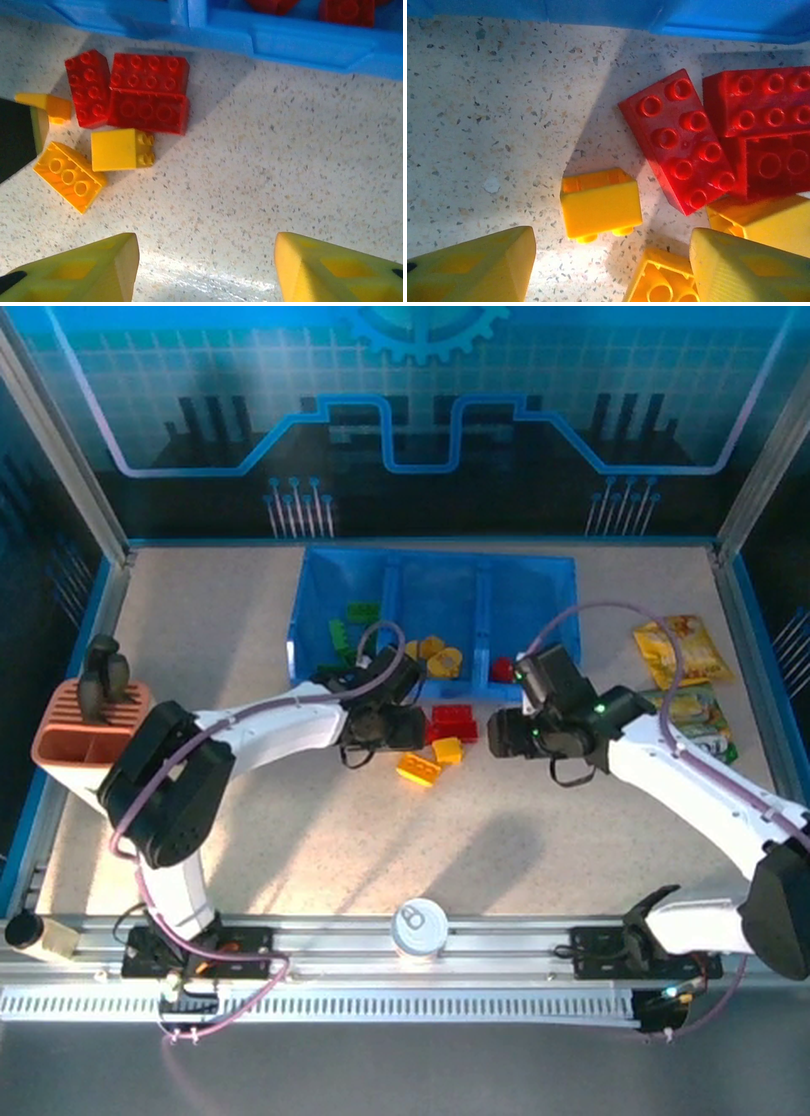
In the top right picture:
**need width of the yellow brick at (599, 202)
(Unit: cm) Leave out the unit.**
3.1

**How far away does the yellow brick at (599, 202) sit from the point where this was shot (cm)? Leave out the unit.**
9.7

